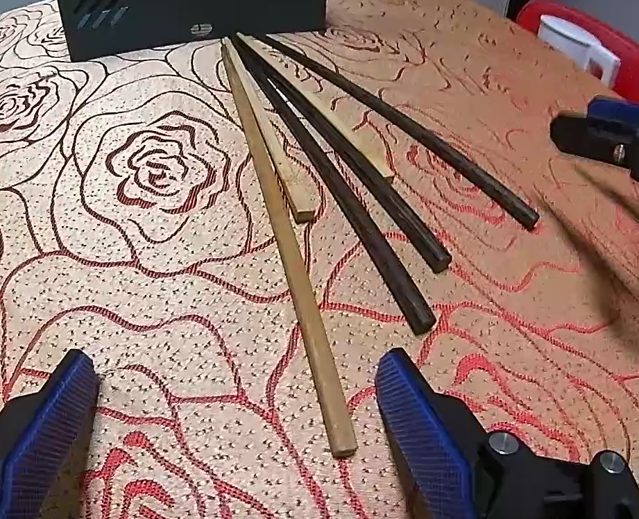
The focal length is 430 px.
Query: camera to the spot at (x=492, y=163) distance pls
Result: around 21.3 centimetres
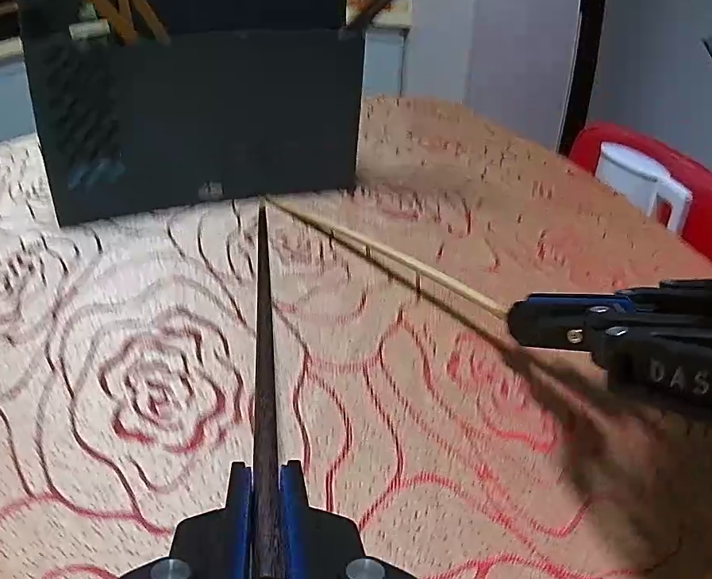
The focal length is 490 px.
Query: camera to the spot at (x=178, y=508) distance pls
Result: around 13.5 centimetres
